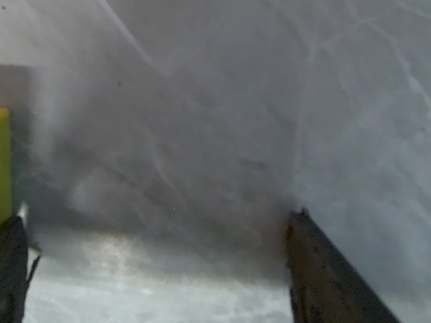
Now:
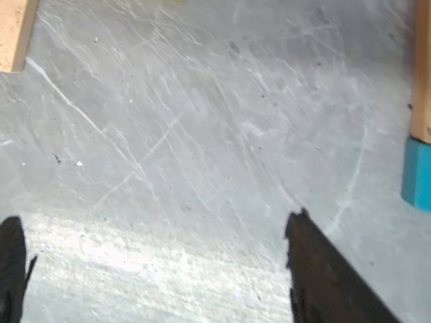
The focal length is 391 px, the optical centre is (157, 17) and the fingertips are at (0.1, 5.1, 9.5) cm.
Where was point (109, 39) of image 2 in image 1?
out of view
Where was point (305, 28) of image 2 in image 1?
[272, 299]
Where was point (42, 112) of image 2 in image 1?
out of view
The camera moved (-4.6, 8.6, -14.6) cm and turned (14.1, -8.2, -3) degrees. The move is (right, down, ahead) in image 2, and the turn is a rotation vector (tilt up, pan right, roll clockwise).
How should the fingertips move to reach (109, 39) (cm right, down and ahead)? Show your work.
Match in image 1: out of view, so can't triangulate
Estimated depth ≈ 24.3 cm
Right of the camera = (x - centre x) × depth / focal length = (109 - 157) × 24.3 / 391 = -3.0 cm
Down from the camera = (y - centre y) × depth / focal length = (39 - 17) × 24.3 / 391 = 1.4 cm
Offset = (right, down, depth) - fingertips = (-3.0, 1.4, 24.3) - (0.1, 5.1, 9.5) = (-3.1, -3.7, 14.8) cm
Between the fingers? no
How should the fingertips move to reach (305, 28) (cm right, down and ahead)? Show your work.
Match in image 1: (272, 299)
Lens distortion: small
Without the rotation = (272, 299) rotated by (-14.1, 8.2, 3) degrees = (354, 519)
Shift in y = 519 - 28 = 491 px
Pixels from centre = 519 - 17 = 502 px
Depth = (focal length × move down - pixels from centre × move ahead) / shift = (391 × 8.6 - 502 × (-14.6)) / 491 = (3362.6 - (-7329.2)) / 491 = 10691.8 / 491 = 21.8 cm
Right of the camera = (x - centre x) × depth / focal length = (305 - 157) × 21.8 / 391 = 8.3 cm
Down from the camera = (y - centre y) × depth / focal length = (28 - 17) × 21.8 / 391 = 0.6 cm
Offset = (right, down, depth) - fingertips = (8.3, 0.6, 21.8) - (0.1, 5.1, 9.5) = (8.2, -4.5, 12.3) cm
Between the fingers? no
